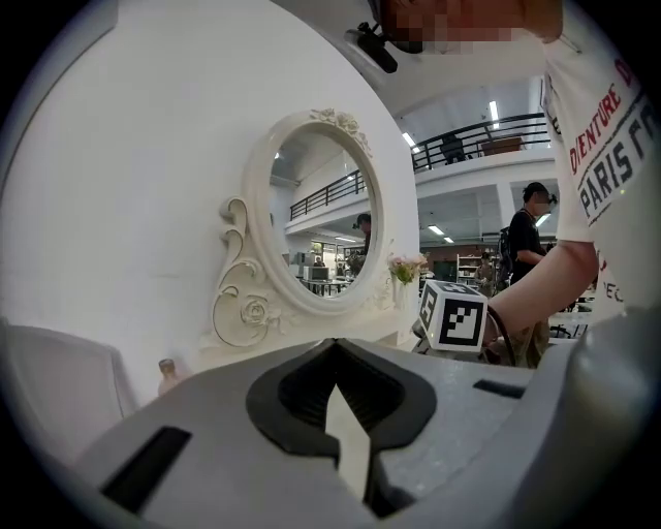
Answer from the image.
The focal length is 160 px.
Question: Which is closer to the camera if you compare the spot at (341, 242) and the spot at (306, 293)?
Answer: The spot at (306, 293).

Question: Answer this for the image: the spot at (467, 270) closer to the camera than the spot at (435, 184)?
Answer: No.

Question: Who's farther from the camera here, the spot at (253, 252) or the spot at (350, 397)?
Answer: The spot at (253, 252).

